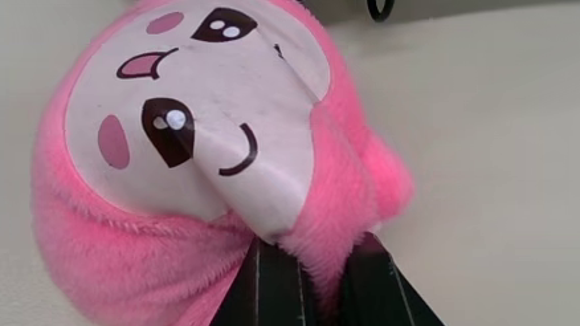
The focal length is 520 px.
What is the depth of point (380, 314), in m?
0.067
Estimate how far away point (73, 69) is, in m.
0.104
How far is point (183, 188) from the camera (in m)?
0.086
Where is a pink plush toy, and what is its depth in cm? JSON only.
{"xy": [205, 127], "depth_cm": 7.9}
